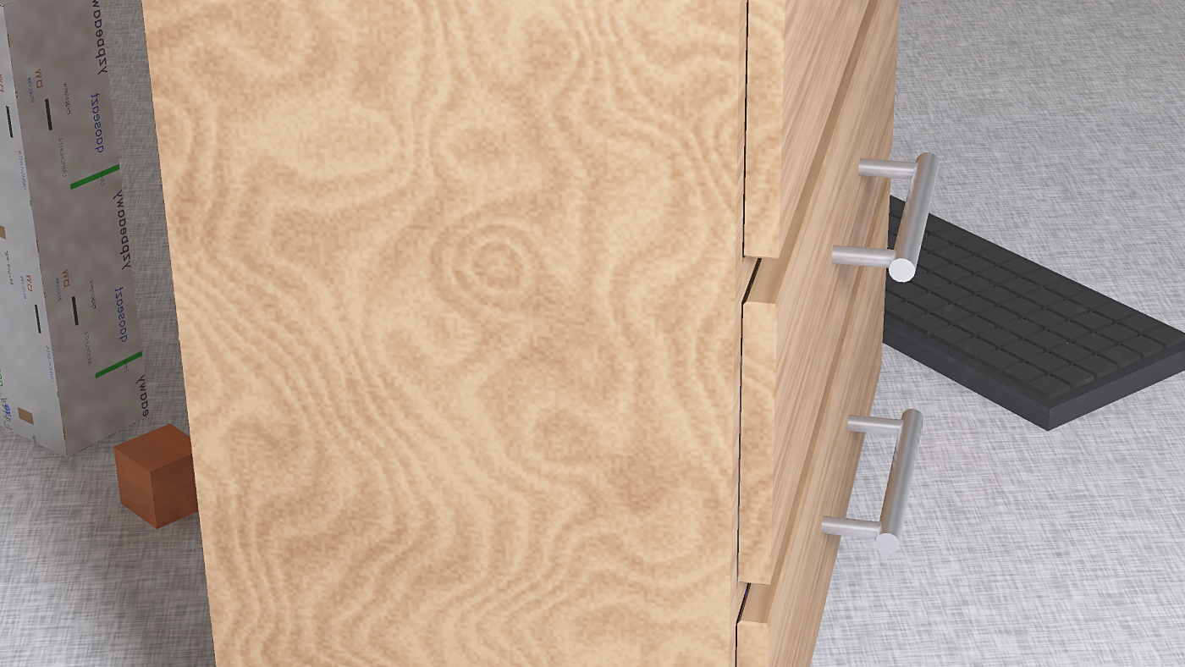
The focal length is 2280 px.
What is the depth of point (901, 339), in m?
1.319
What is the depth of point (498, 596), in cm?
85.2
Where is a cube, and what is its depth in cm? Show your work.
Location: (157, 476)
Edge pixels: (150, 431), (162, 525)
Span in pixels = sqrt((162 - 150)^2 + (525 - 431)^2) = 95 px
Real span: about 5.0 cm
Distance = focal length * real span / span in pixels = 2280 * 5.0 / 95 = 120.0 cm
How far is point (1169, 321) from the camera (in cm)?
135.6
